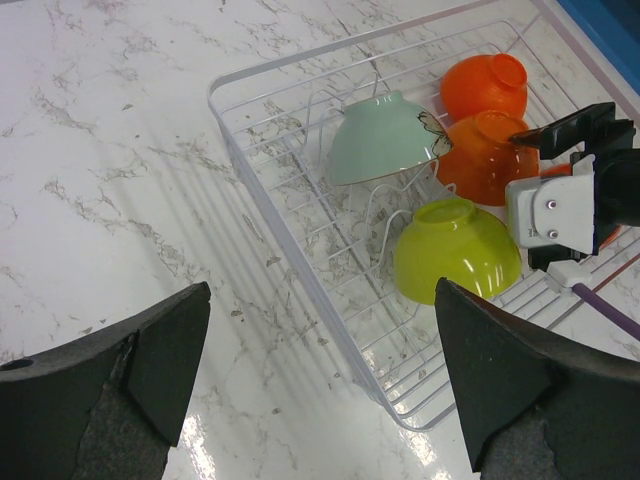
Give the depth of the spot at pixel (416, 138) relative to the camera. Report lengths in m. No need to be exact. 0.32 m
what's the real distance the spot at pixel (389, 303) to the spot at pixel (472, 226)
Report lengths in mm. 125 mm
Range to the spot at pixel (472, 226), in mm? 317 mm
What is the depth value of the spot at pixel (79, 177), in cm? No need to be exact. 38 cm
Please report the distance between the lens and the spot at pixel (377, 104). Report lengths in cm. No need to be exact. 34 cm
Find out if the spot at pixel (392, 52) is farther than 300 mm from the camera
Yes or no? yes
